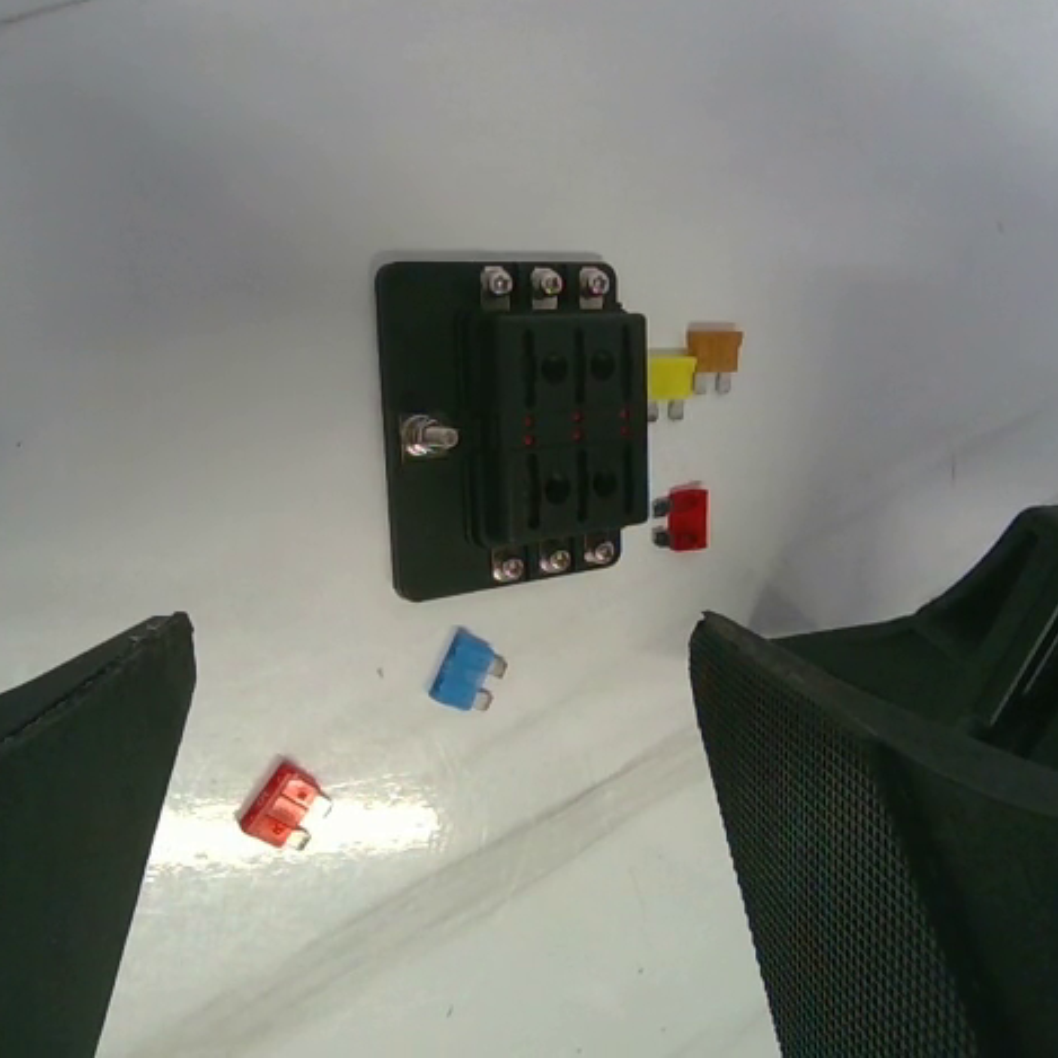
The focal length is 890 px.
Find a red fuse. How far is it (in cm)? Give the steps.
Position in the image: (292, 799)
Edges: (266, 839), (312, 778)
Span in the image = sqrt((312 - 266)**2 + (839 - 778)**2) = 76 px
Real span ~ 1.9 cm
Distance = focal length * real span / span in the image = 890 * 1.9 / 76 = 22.2 cm
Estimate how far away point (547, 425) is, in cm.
22.2
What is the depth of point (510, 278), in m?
0.228
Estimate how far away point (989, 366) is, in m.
0.334
